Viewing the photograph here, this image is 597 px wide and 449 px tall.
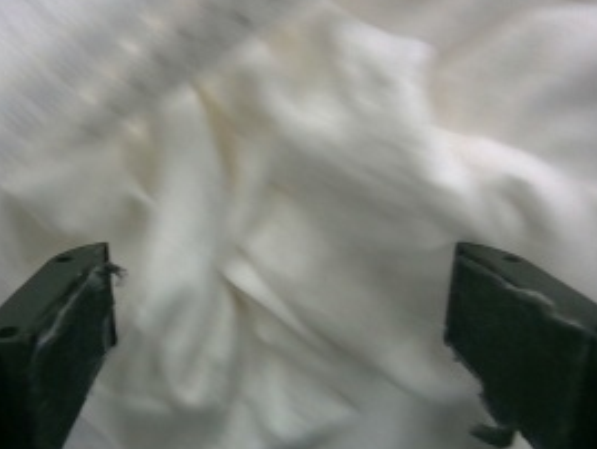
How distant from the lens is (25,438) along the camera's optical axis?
63 millimetres

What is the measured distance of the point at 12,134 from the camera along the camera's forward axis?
0.755ft

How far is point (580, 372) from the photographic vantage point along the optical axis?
0.234ft

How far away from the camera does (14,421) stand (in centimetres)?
6.3

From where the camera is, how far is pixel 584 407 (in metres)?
0.071

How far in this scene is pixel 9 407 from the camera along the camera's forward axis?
63 millimetres

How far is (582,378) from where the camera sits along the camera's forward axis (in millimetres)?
71

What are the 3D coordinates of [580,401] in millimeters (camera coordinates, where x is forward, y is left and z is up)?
(71, -39, -25)

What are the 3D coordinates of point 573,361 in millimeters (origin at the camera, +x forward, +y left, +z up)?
(72, -39, -19)

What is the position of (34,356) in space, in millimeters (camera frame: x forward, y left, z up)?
(64, 38, -19)

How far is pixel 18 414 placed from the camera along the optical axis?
0.206 feet

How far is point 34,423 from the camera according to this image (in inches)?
2.49
